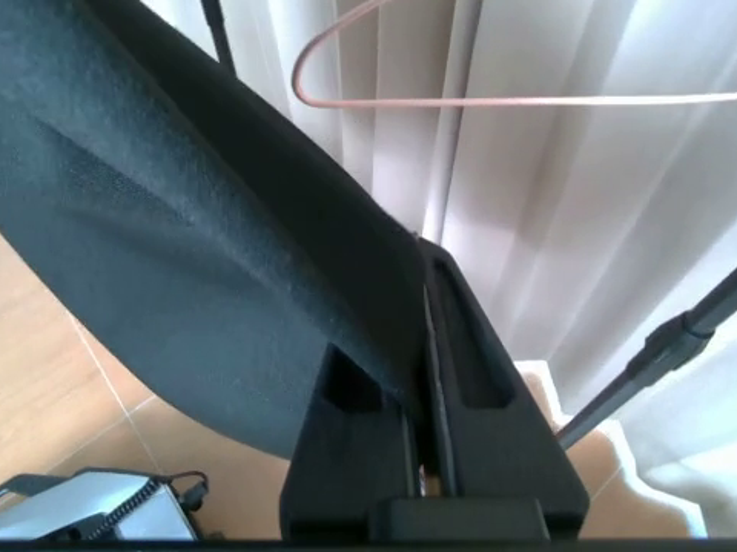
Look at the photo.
Question: Check whether pixel [221, 483] lies at a greater depth than pixel [550, 83]. (Y/N)
Answer: Y

Question: Of pixel [45, 308] and pixel [616, 453], which has the smaller depth?
Answer: pixel [616, 453]

Question: From the camera, how far is pixel [571, 318] in millimeters? A rough figure will do. Digits only.
Answer: 1037

Question: Any idea how far pixel [602, 502] is from pixel [221, 483] in millimeters? A rough figure will do. Digits only.
Answer: 858

Question: I need to know which of pixel [112, 506] and pixel [602, 502] is farther from the camera.
Answer: pixel [602, 502]

Question: how far between pixel [550, 83] and pixel [616, 453]
Report lengths in millimeters. A rough figure will do. Digits only.
Answer: 870

